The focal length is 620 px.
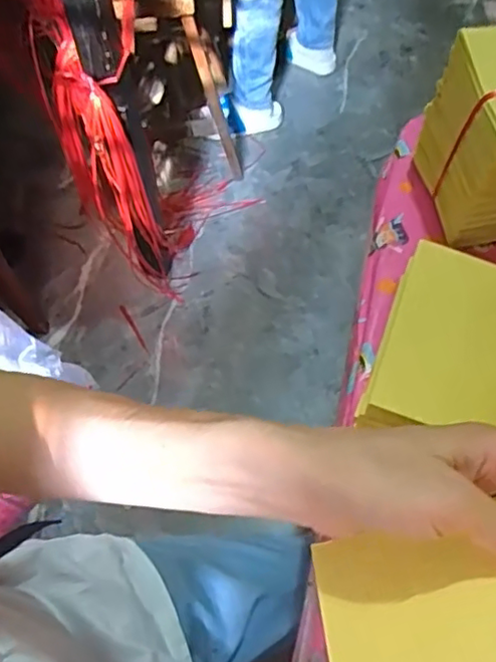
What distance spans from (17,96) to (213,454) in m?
1.672

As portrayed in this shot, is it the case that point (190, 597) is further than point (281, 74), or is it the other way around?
point (281, 74)

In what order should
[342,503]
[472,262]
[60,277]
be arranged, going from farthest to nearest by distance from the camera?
[60,277], [472,262], [342,503]

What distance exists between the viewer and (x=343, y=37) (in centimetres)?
182.6

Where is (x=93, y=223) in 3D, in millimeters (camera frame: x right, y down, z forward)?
(-365, -253, 1513)

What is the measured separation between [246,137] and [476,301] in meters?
1.253

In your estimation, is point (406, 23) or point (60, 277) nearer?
point (60, 277)

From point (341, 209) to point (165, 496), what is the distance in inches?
52.34

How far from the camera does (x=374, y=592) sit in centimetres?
27.4

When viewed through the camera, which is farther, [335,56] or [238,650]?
[335,56]

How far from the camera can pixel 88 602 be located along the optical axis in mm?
541

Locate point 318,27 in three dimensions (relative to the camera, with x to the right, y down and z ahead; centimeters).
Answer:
(18.8, -79.2, 168.0)

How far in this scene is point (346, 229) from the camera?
153.4 centimetres

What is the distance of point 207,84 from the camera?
1.443m

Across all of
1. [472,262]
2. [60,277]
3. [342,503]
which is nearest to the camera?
[342,503]

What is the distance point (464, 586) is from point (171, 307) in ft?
3.968

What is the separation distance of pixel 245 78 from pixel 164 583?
1291 mm

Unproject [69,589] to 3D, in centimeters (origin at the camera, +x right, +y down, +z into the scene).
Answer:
(-15.6, 22.8, 54.2)

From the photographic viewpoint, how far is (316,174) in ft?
5.167

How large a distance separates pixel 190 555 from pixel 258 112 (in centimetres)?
127.9

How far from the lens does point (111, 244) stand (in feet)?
4.946

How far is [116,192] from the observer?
1.179 m

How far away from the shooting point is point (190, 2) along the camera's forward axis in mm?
1253
